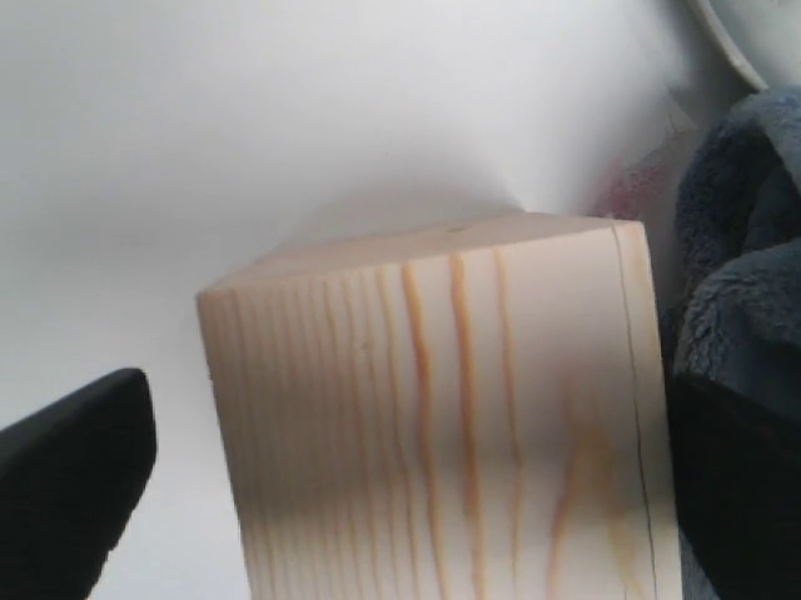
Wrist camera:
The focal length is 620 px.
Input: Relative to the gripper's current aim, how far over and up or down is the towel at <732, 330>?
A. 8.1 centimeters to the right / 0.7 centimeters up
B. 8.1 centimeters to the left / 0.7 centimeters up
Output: A. 8.1 centimeters to the right / 0.7 centimeters up
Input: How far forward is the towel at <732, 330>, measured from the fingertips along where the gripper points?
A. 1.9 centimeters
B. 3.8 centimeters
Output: B. 3.8 centimeters
